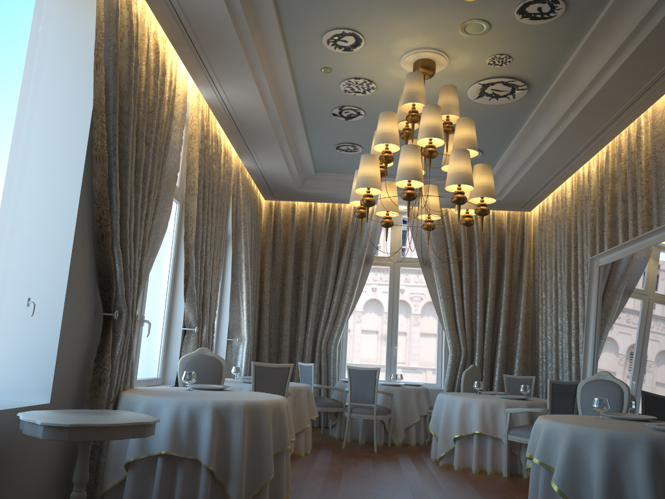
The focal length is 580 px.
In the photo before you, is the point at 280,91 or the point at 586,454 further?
the point at 280,91

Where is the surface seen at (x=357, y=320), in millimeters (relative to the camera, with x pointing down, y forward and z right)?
(2129, 17244, 749)

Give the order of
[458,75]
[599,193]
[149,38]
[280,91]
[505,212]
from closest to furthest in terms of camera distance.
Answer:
[149,38] → [458,75] → [280,91] → [599,193] → [505,212]

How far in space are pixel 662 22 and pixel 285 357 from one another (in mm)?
7567

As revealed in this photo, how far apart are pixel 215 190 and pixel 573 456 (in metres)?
5.19

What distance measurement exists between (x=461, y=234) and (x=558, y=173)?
2485 mm

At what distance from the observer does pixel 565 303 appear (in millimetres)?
8746

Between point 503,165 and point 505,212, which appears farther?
point 505,212

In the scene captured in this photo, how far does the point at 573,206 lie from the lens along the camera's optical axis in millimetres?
8677

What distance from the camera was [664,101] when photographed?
20.7 feet

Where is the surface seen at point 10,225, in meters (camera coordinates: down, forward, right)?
(-0.18, 4.33, -2.42)

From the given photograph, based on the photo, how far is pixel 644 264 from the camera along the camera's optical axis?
5.94m

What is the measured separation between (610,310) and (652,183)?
1508 millimetres

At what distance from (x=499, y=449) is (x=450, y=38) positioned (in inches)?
180

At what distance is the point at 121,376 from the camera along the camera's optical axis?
4.69 meters

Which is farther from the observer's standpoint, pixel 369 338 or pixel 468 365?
pixel 369 338

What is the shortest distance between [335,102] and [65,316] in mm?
4241

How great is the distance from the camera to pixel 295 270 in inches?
427

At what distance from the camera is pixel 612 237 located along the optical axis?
728 cm

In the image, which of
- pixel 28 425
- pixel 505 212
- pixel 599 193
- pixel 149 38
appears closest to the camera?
pixel 28 425

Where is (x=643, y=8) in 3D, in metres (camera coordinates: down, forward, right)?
(-2.00, 4.78, 2.58)

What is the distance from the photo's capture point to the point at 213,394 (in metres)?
4.81

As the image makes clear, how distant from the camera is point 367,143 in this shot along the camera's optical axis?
27.7 ft
